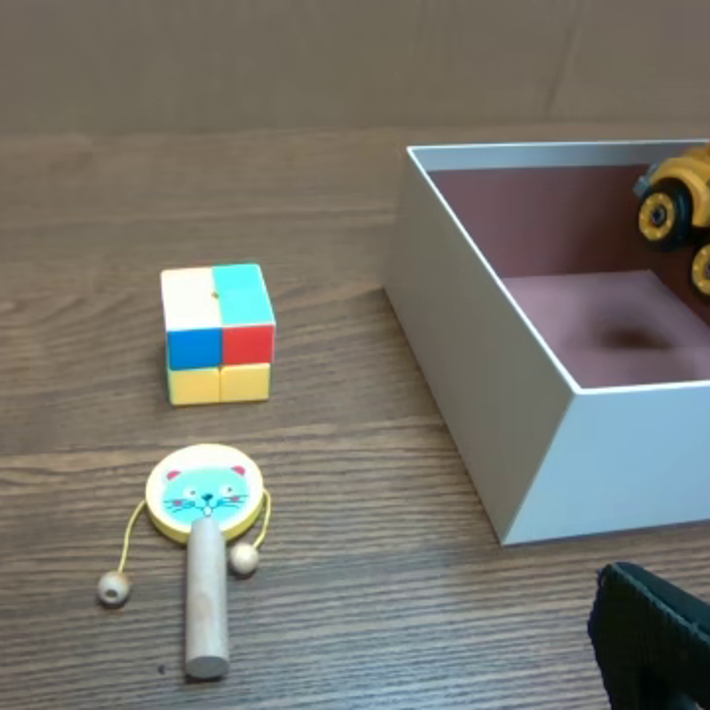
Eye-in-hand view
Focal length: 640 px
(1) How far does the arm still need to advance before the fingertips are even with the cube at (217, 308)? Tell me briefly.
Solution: Around 20.7 cm forward.
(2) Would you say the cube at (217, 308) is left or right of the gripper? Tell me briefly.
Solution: Easy: left.
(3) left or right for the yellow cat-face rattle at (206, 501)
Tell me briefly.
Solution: Pretty sure it's left.
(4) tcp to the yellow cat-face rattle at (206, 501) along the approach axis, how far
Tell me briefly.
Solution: 14.2 cm or so.
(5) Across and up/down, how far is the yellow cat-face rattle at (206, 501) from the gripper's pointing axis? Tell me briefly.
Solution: You'd move 3.1 cm left and 9.8 cm down.
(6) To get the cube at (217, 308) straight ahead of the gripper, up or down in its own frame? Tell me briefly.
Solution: It's down in the gripper's frame.
